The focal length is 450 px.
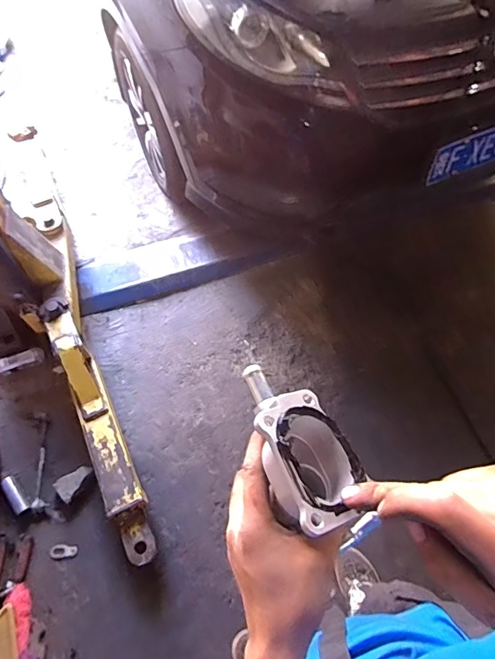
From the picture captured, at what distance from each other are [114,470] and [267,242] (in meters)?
1.03

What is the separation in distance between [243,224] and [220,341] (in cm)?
47.8

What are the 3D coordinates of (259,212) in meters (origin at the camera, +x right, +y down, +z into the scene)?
(0.046, -0.447, 1.708)

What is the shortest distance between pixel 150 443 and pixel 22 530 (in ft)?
1.54

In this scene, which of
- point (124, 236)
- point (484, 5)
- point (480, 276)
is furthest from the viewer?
point (124, 236)

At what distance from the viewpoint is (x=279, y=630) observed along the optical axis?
307 millimetres

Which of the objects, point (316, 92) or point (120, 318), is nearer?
point (316, 92)

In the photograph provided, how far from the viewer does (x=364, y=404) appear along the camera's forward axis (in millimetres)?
1641

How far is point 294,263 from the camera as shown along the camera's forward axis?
1.88 m

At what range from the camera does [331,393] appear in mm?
1650

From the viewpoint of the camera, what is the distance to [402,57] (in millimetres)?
1400

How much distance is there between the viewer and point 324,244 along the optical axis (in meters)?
1.70

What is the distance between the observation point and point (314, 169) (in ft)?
5.00

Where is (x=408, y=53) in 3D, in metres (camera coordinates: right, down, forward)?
(0.504, -0.866, 1.390)

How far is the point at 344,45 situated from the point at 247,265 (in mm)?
938

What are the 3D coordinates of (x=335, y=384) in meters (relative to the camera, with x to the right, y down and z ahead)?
(0.320, 0.200, 1.651)

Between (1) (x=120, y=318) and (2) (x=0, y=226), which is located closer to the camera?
(2) (x=0, y=226)

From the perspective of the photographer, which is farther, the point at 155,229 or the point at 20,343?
the point at 155,229

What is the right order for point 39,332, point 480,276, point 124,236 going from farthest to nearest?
point 124,236 > point 480,276 > point 39,332

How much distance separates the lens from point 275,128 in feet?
4.67

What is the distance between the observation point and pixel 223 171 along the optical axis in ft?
5.26

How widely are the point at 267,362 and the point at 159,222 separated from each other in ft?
3.02

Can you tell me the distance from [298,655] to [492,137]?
5.448 ft
